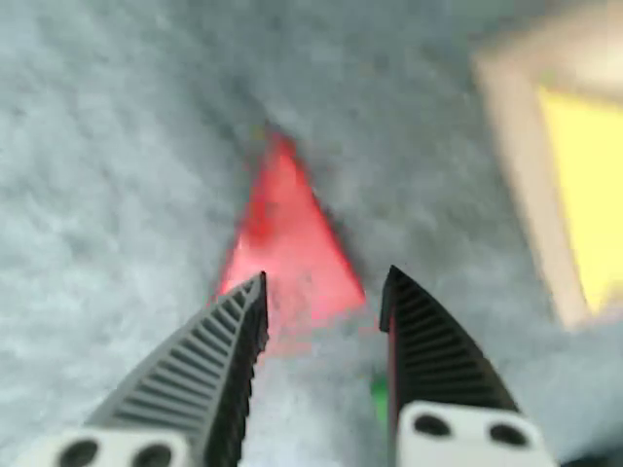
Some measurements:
Measured in 3D, the distance from point (138, 426) to the red triangle at (287, 249) is 69 millimetres.
Measured from the camera, the red triangle at (287, 249) is 135 millimetres away.
From the viewpoint of this photo, point (166, 118) is 105 millimetres away.
Weighing point (138, 426) against point (351, 257) for camera distance, the nearer is point (138, 426).
